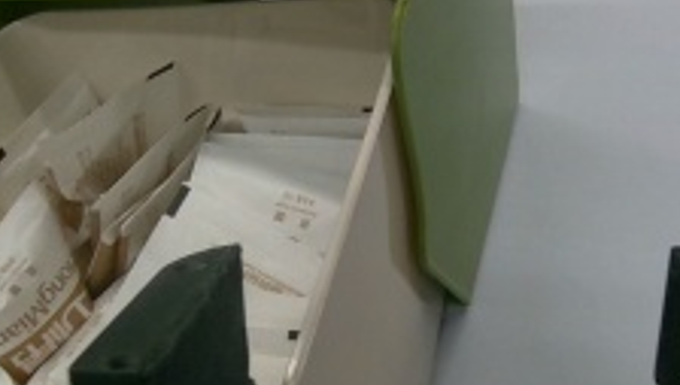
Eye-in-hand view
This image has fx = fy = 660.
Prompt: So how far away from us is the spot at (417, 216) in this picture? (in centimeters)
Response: Estimated at 17.4 centimeters.

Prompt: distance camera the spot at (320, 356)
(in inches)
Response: I'd say 4.5 inches.

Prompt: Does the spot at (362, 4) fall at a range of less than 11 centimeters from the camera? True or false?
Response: false

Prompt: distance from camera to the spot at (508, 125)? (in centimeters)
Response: Maybe 28.4 centimeters.

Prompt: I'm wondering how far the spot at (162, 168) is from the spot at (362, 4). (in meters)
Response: Roughly 0.083 meters.

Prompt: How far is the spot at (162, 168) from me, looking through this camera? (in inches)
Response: 8.4 inches.

